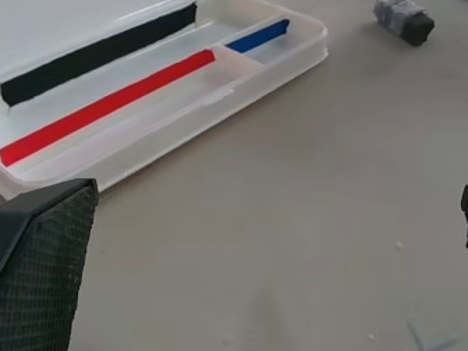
- In this picture, how far from the camera is the small dark scrap at x=401, y=17? Measure in centimeters. Answer in JSON.
- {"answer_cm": 34}
- How wide is the small dark scrap at x=401, y=17, so I know how far to open the claw? Measure in centimeters. Answer in JSON.
- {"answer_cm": 2}
